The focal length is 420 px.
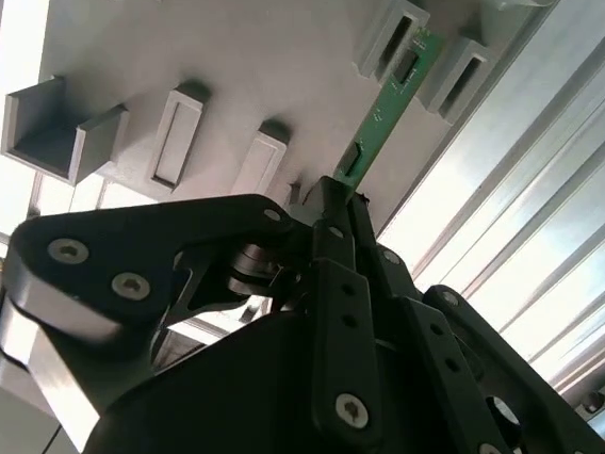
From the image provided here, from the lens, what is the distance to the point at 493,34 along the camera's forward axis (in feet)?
0.648

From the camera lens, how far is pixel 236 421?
0.209 ft

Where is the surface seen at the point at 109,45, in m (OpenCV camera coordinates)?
(-0.097, -0.092, 0.213)

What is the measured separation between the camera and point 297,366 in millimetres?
78

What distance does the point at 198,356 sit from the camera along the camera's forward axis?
72mm

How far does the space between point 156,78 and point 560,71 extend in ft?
0.675

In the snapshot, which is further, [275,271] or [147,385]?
[275,271]

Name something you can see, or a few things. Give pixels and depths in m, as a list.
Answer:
- grey plastic tray [238,52]: 0.210 m

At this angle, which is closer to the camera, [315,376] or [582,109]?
[315,376]

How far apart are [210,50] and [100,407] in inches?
7.33

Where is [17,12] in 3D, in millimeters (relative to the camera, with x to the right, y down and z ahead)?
(-145, -109, 216)

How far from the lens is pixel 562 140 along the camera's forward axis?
0.225 meters

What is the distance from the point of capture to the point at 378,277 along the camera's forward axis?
0.120m

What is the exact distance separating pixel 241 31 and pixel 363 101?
6.9cm

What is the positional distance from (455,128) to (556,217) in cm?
8.7

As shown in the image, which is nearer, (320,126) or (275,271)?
(275,271)

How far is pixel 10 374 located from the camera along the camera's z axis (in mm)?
82

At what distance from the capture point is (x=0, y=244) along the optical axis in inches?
11.59
